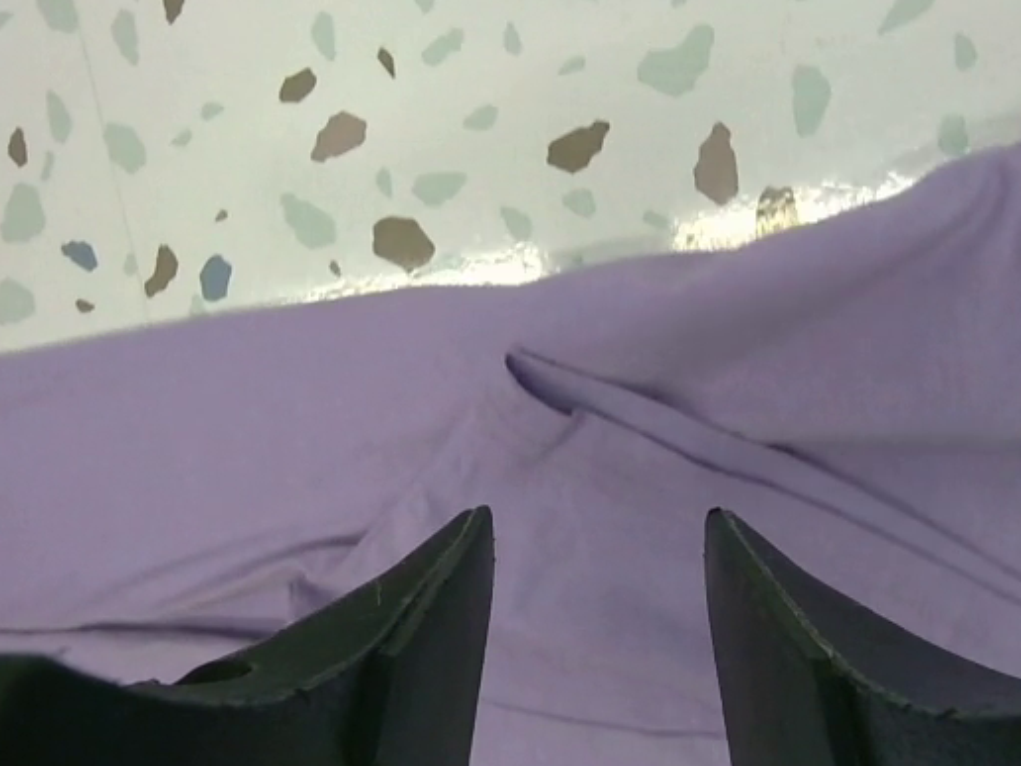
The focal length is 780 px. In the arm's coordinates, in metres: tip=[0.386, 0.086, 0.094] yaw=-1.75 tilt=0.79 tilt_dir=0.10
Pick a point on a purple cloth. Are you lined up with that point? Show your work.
Purple cloth: pixel (936, 384)
Where the gripper would land if lowered straight down: (665, 472)
Error right in the picture ≈ 0.068 m
Error up in the picture ≈ 0.025 m
Picture right, in the arm's axes = (cos(yaw), sin(yaw)) = (cos(-1.75), sin(-1.75)) = (-0.178, -0.984)
Picture up, in the arm's axes = (-sin(yaw), cos(yaw)) = (0.984, -0.178)
Move = error right × picture right + error up × picture up = 0.068 × (-0.178, -0.984) + 0.025 × (0.984, -0.178) = (0.012, -0.071) m
Target = tip + move = (0.386, 0.086) + (0.012, -0.071) = (0.398, 0.015) m
Length of the move = √(0.012² + (-0.071)²) = 0.072 m
Lined up (within 0.02 m)? 0.072 ≥ 0.02, so no
